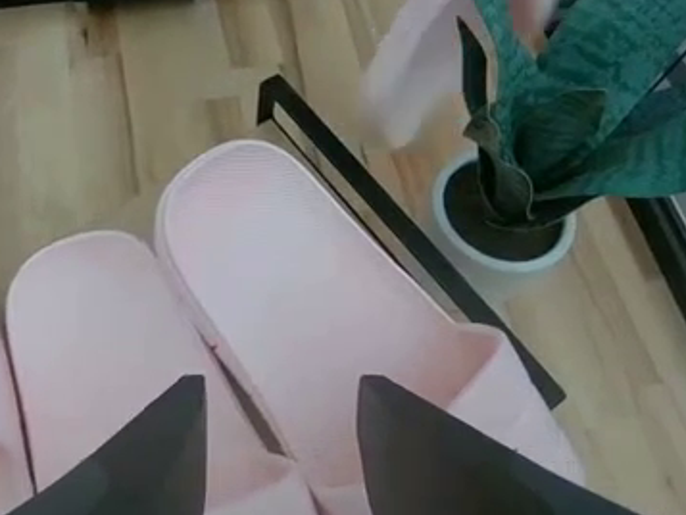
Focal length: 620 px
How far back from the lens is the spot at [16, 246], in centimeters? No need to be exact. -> 44 cm
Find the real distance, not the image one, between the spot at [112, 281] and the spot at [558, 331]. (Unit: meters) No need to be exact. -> 0.35 m
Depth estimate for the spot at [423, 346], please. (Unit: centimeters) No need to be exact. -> 26 cm
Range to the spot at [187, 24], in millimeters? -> 561 mm
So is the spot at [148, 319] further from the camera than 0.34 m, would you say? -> No
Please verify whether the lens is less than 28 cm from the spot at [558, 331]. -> No
